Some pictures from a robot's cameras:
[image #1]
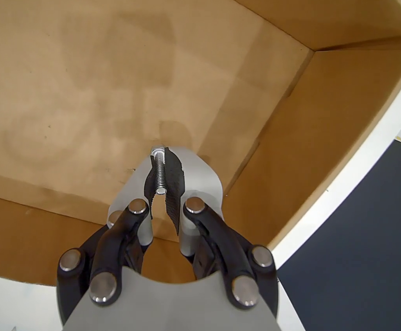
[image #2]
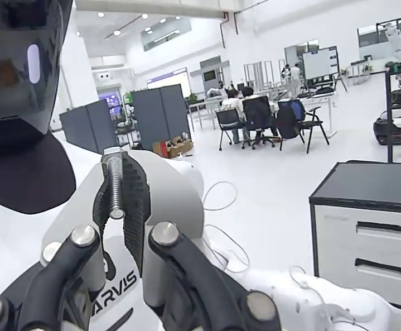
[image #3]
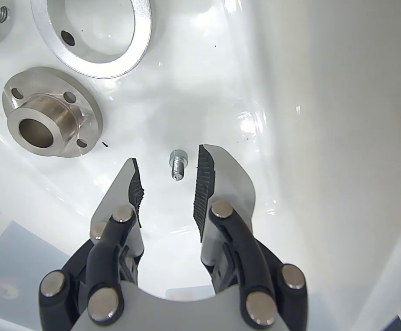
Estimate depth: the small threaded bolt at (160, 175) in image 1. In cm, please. The small threaded bolt at (160, 175) in image 1 appears at a camera distance of 12.3 centimeters.
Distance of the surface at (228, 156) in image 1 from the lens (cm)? The camera sees the surface at (228, 156) in image 1 at a depth of 15.9 centimeters.
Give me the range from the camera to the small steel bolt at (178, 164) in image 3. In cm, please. Relative to the camera, the small steel bolt at (178, 164) in image 3 sits at a depth of 13.7 centimeters.
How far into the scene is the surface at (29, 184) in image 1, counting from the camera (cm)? The surface at (29, 184) in image 1 appears at a camera distance of 13.9 centimeters.
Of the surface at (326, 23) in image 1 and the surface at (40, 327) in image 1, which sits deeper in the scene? Between the surface at (40, 327) in image 1 and the surface at (326, 23) in image 1, the one that lies farther from the camera is the surface at (40, 327) in image 1.
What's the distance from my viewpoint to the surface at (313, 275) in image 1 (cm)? As far as I can tell, the surface at (313, 275) in image 1 is 45.1 centimeters from the camera.
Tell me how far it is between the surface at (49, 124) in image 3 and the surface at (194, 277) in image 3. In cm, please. As the crow flies, the surface at (49, 124) in image 3 to the surface at (194, 277) in image 3 is 27.3 centimeters.
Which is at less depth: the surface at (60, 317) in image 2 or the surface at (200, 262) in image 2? The surface at (60, 317) in image 2 and the surface at (200, 262) in image 2 differ in depth, and the closer of them is the surface at (60, 317) in image 2.
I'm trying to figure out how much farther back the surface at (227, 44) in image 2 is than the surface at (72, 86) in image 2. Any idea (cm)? Compared with the surface at (72, 86) in image 2, the surface at (227, 44) in image 2 is farther from the lens by 274.9 centimeters.
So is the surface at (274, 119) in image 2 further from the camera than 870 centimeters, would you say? no
